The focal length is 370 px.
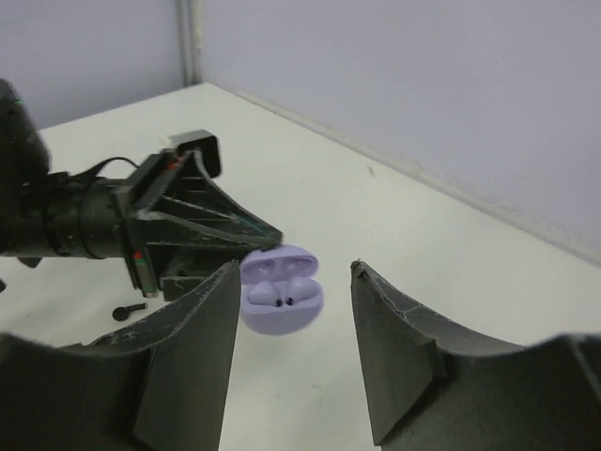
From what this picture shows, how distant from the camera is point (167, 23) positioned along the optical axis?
0.73 meters

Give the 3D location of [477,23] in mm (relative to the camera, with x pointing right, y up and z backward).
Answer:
(222, 255, -454)

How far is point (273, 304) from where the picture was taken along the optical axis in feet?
0.67

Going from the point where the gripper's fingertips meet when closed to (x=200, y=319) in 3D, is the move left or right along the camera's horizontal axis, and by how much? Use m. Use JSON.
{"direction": "left", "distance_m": 0.023}

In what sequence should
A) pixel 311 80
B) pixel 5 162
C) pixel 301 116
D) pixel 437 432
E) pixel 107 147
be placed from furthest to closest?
pixel 301 116, pixel 311 80, pixel 107 147, pixel 5 162, pixel 437 432

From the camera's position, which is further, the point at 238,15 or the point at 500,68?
the point at 238,15

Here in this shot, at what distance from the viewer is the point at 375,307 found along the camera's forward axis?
0.341 feet

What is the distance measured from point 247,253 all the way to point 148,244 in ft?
0.19

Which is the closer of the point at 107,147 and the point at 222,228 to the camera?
the point at 222,228

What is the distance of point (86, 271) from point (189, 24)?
58.1 cm

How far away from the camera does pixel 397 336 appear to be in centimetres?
8.1

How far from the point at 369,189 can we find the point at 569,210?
0.27m

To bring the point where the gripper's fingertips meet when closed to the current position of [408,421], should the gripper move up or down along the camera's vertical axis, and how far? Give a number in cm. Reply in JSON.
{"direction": "down", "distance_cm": 2.4}

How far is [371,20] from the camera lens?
0.53 meters

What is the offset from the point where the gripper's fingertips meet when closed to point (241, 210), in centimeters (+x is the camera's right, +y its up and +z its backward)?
(-3.5, 2.7, -8.2)

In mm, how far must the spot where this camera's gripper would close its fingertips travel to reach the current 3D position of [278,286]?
65

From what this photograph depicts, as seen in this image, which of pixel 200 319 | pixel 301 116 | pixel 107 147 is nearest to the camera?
pixel 200 319

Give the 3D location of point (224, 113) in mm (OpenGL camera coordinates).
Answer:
(-147, 221, -711)

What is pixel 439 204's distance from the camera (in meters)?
0.56

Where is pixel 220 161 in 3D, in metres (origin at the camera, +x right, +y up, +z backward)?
(-0.074, 0.061, -0.339)

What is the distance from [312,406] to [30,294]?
299mm

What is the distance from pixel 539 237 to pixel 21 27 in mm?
838

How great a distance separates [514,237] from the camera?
52.4cm

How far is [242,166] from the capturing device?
1.905 feet

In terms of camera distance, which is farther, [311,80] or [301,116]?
[301,116]

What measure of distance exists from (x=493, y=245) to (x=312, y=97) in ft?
1.29

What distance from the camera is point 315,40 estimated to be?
1.988 feet
